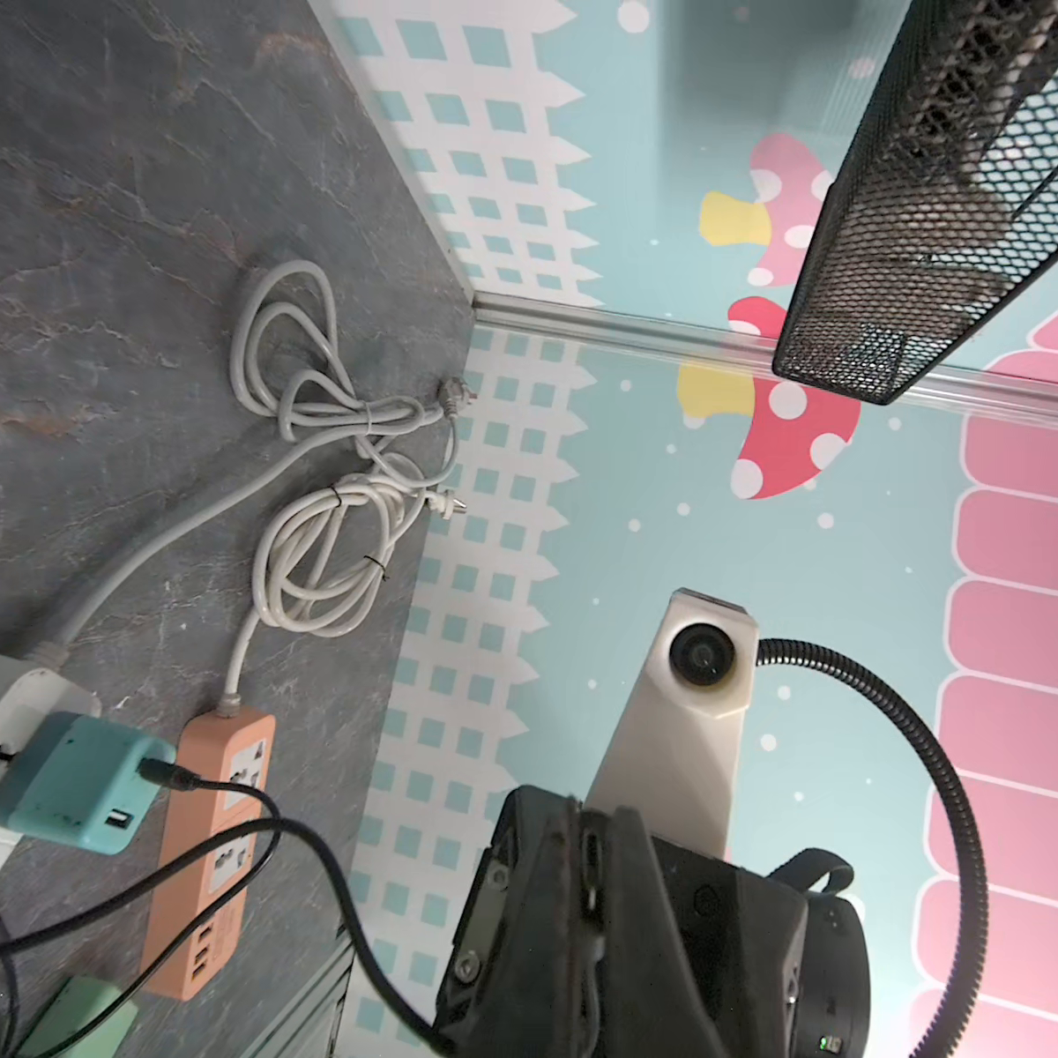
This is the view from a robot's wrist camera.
Is the breadth of the plugged-in teal adapter @ x=71, y=795 smaller than 4 cm? Answer: no
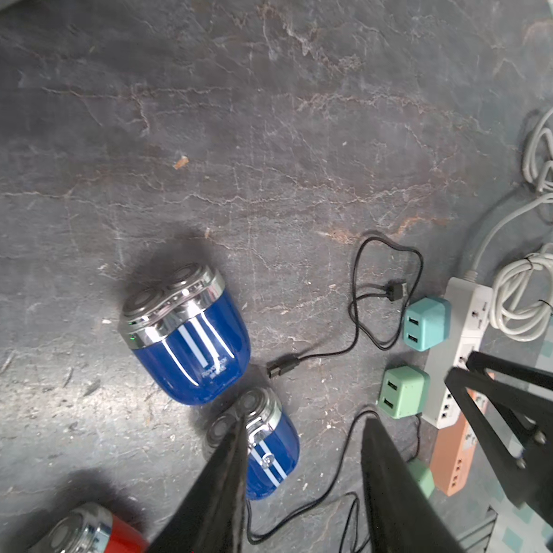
Is the breadth of the teal adapter @ x=425, y=322 smaller than 3 cm? Answer: no
